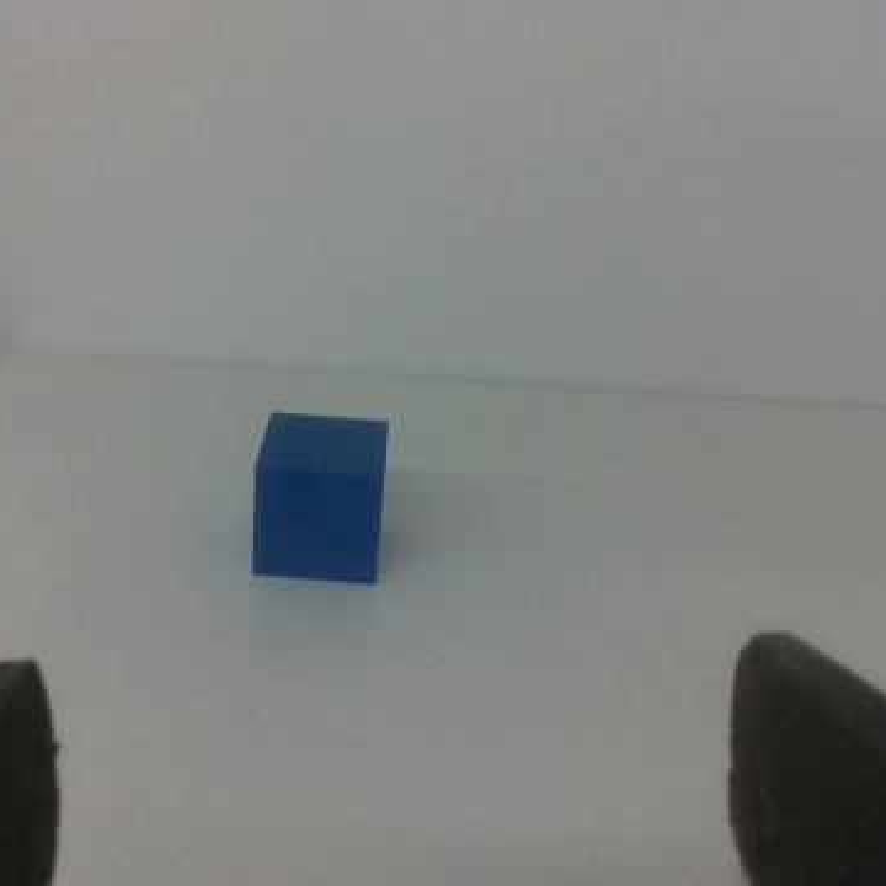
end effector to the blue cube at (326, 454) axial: 32 cm
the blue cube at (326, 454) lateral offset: left by 2 cm
